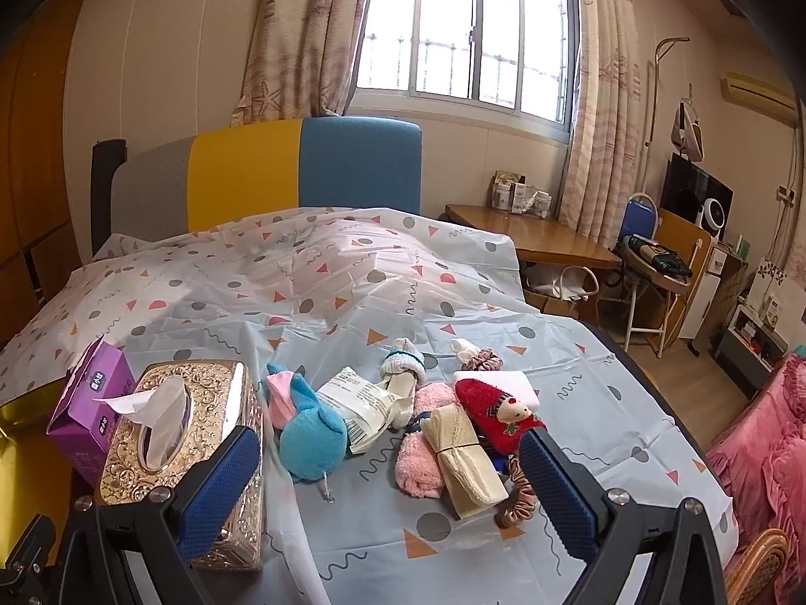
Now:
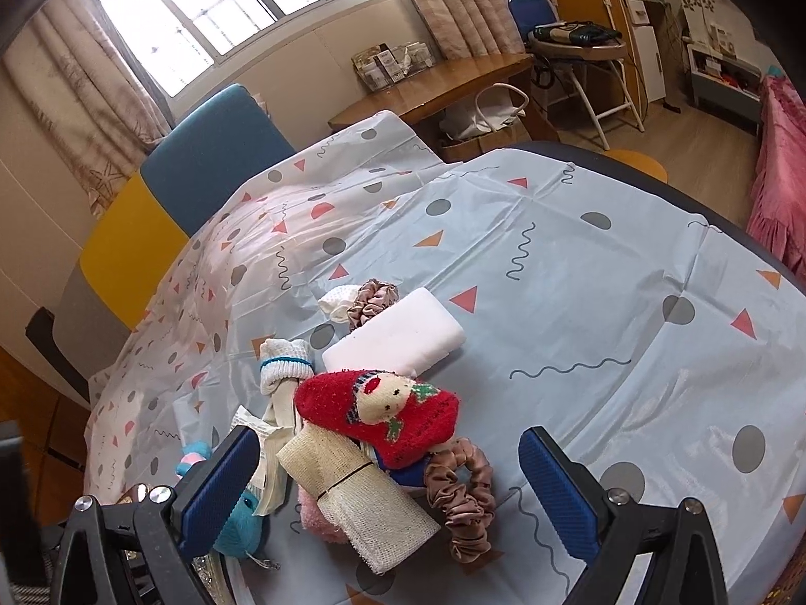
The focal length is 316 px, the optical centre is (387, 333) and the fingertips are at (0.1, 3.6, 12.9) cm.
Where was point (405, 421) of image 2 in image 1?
[520, 427]
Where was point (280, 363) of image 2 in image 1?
[413, 359]
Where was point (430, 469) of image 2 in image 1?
[513, 461]
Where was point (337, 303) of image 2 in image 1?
[465, 348]
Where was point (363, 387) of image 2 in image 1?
[507, 399]
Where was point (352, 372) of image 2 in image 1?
[500, 389]
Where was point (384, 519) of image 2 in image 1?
[491, 474]
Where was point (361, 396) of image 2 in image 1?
[505, 403]
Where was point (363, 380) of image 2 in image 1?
[507, 396]
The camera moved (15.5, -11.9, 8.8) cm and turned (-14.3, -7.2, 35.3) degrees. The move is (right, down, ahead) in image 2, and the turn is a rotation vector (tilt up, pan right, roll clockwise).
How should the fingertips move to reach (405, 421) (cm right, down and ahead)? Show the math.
Same point in image 1: (520, 427)
Lens distortion: large, but it mostly cancels out here
With the camera's turn undone = (520, 427) rotated by (14.3, 7.2, -35.3) degrees = (574, 243)
Shift in y = 243 - 421 = -178 px
Pixels from centre = 243 - 333 = -90 px
Depth = (focal length × move down - pixels from centre × move ahead) / shift = (316 × (-11.9) - (-90) × 8.8) / (-178) = (-3760.4 - (-792)) / (-178) = -2968.4 / (-178) = 16.7 cm
Right of the camera ≈ 0.9 cm
Down from the camera ≈ 4.8 cm
From the fingertips = (right, down, depth) - fingertips = (0.9, 4.8, 16.7) - (0.1, 3.6, 12.9) = (0.8, 1.2, 3.8) cm
Would the fingertips close on that exact spot? no
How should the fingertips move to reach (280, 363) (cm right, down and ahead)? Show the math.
Same point in image 1: (413, 359)
Lens distortion: small
With the camera's turn undone = (413, 359) rotated by (14.3, 7.2, -35.3) degrees = (439, 251)
Shift in x = 439 - 280 = 159 px
Pixels from centre = 439 - 387 = 52 px
Depth = (focal length × move right - pixels from centre × move ahead) / shift = (316 × 15.5 - 52 × 8.8) / 159 = (4898 - 457.6) / 159 = 4440.4 / 159 = 27.9 cm
Right of the camera ≈ -9.9 cm
Down from the camera ≈ 2.8 cm
From the fingertips = (right, down, depth) - fingertips = (-9.9, 2.8, 27.9) - (0.1, 3.6, 12.9) = (-10.0, -0.8, 15.0) cm
Would the fingertips close on that exact spot? no
